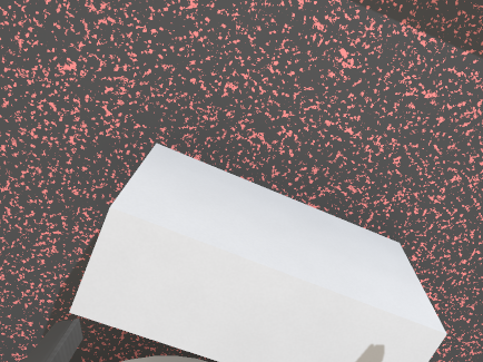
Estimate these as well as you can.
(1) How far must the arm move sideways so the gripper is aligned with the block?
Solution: The lateral shift required before the jaws line up with the block is 1.0 cm to the left.
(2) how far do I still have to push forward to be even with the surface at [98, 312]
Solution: The forward offset of the surface at [98, 312] from the gripper's fingertips along the approach axis is 2.7 cm.
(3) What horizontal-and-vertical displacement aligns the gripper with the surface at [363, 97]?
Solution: Depth aside, aligning with the surface at [363, 97] needs a move of 2.5 cm to the right and 3.2 cm up.
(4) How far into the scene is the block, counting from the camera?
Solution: The distance between the camera and the block comes out to 13.4 cm.
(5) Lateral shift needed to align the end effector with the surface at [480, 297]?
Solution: The side offset from the fingertips to the surface at [480, 297] works out to 8.1 cm to the right.
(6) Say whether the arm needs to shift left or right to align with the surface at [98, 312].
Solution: The surface at [98, 312] lies to the gripper's left.
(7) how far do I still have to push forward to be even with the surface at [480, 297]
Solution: The approach depth from the fingertips to the surface at [480, 297] is about 8.9 cm.
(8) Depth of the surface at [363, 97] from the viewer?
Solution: The distance from the camera to the surface at [363, 97] is 17.4 cm.
